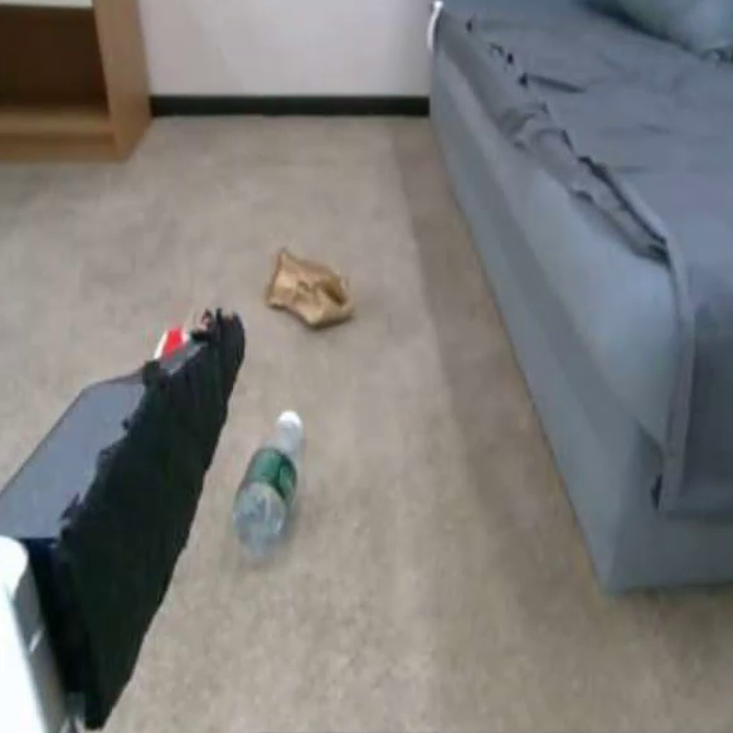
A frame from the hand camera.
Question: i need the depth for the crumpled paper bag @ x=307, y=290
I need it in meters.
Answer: That's 1.056 meters.

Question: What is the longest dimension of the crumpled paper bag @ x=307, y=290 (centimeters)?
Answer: I'd guess 16.0 centimeters.

